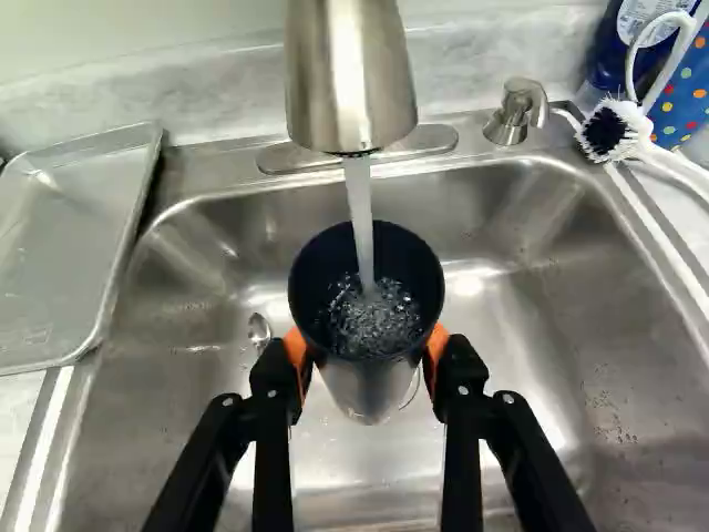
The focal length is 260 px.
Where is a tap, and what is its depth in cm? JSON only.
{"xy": [350, 96], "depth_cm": 9.0}
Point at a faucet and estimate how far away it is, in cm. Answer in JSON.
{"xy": [499, 132], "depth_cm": 33.1}
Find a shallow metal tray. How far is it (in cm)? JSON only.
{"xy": [72, 196], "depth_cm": 32.4}
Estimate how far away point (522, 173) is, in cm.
33.4
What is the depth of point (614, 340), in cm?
29.4
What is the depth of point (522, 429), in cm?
10.4
